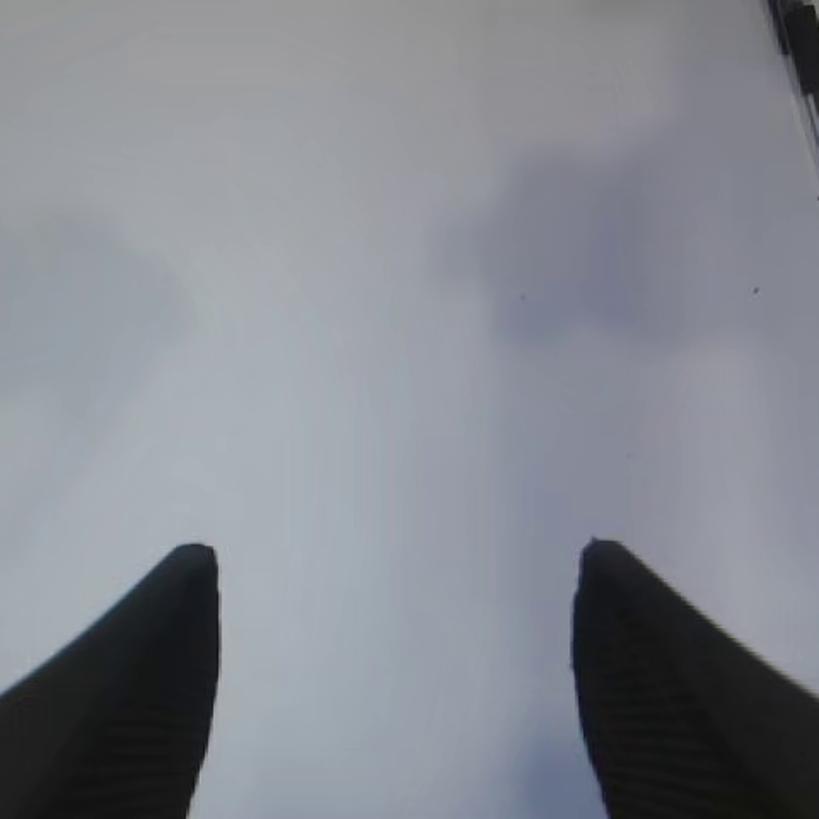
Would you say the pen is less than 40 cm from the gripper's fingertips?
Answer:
Yep.
